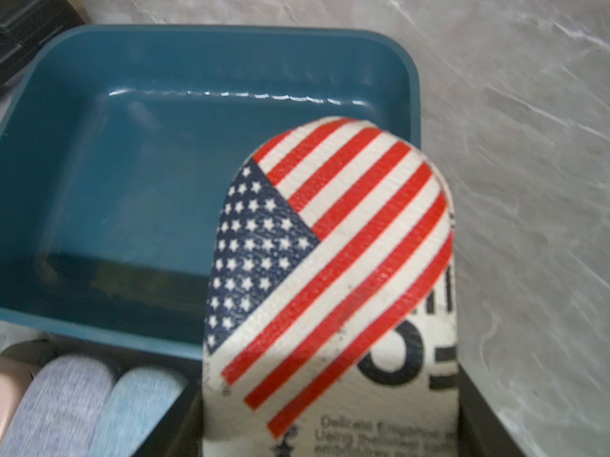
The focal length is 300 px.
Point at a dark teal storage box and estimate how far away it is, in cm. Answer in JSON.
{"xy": [159, 167], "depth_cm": 31.0}
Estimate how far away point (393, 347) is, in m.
0.063
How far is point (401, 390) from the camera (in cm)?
6.2
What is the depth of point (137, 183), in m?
0.308
